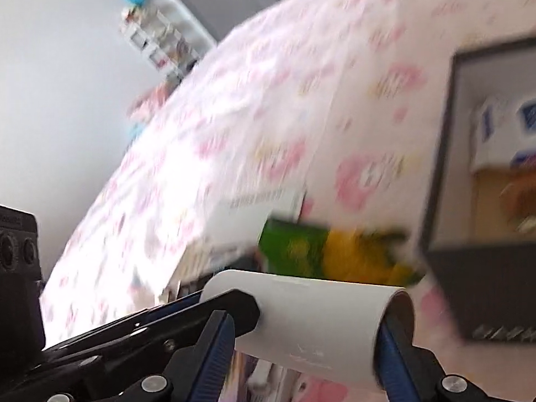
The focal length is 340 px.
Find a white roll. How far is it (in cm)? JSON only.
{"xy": [320, 329], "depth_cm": 11.5}
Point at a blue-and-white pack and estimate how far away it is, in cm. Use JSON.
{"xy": [522, 144], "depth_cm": 23.7}
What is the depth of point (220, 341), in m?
0.10
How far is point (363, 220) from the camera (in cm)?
33.7
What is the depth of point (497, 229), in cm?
23.3
